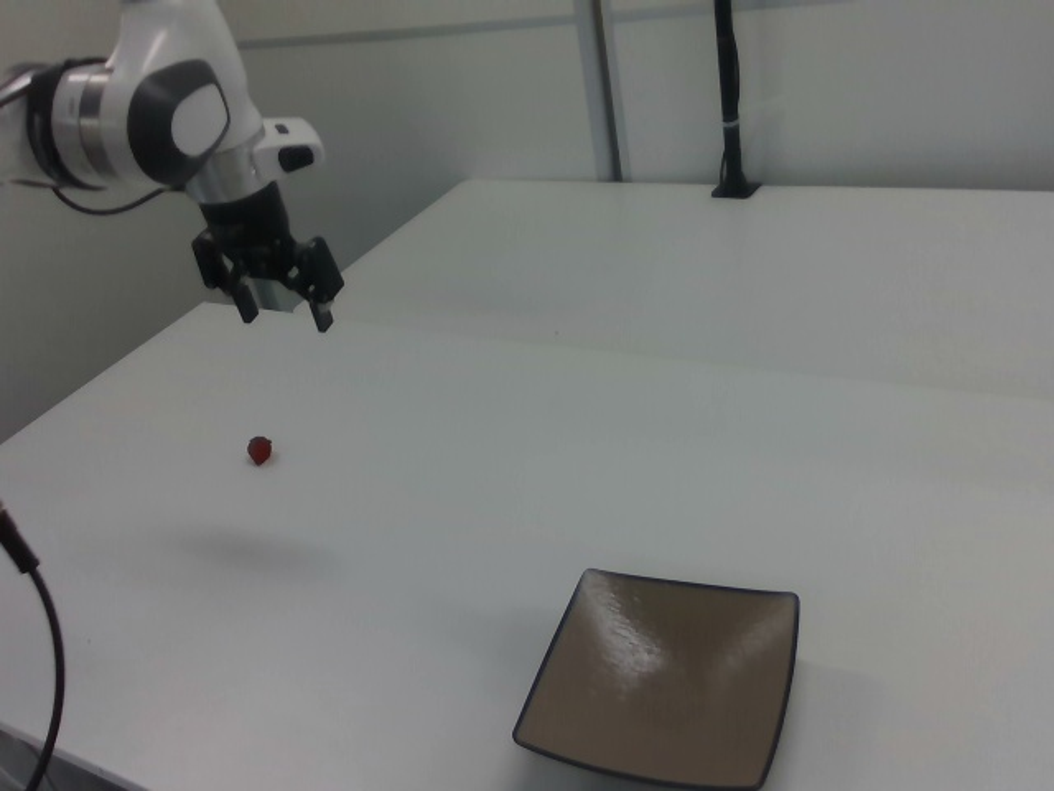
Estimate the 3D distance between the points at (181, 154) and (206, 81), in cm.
6.9
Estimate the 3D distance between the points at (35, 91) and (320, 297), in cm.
31.4
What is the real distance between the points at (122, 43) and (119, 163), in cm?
10.1
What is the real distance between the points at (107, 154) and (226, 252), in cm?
22.6
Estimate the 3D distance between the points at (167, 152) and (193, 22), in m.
0.118
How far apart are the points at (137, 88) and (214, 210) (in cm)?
17.3
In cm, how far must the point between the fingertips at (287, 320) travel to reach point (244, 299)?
5.0
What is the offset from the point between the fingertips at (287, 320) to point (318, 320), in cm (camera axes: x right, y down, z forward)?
4.0, 0.3, -3.4
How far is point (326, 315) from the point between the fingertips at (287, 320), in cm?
6.0
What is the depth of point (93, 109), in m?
0.777
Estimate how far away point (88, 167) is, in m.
0.798
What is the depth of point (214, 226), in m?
0.946
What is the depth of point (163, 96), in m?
0.779
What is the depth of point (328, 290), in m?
0.991
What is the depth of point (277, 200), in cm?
95.7
